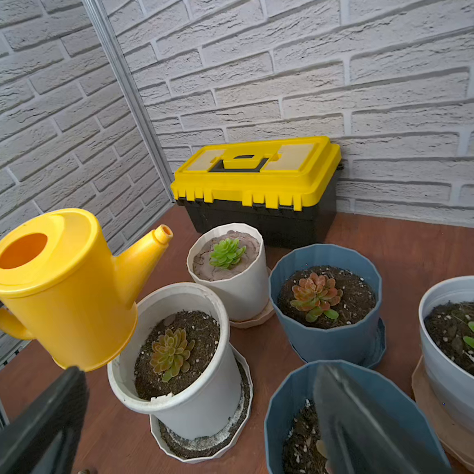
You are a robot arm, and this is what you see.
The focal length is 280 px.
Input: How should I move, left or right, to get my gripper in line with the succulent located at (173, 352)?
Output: left
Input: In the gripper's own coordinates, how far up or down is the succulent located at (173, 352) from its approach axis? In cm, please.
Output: down 22.5
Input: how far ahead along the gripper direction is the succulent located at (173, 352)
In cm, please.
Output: 20.0
